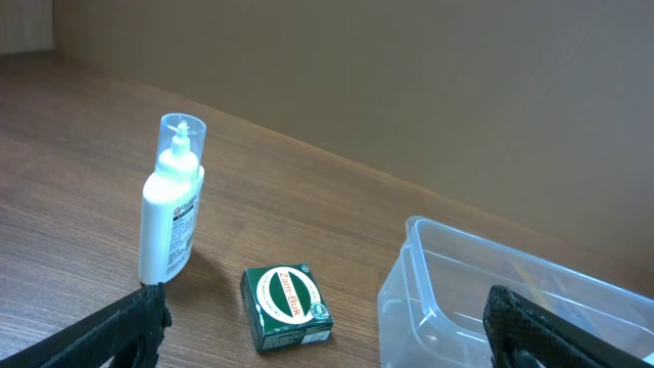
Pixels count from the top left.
### Looking at the picture, what's the actual width of the green Zam-Buk box at 289,318?
0.06 m.

### Estimate the distance between the camera and the white bottle at 174,184.
0.23 m.

### Could you estimate how far the green Zam-Buk box at 289,318 is from the camera?
0.26 m.

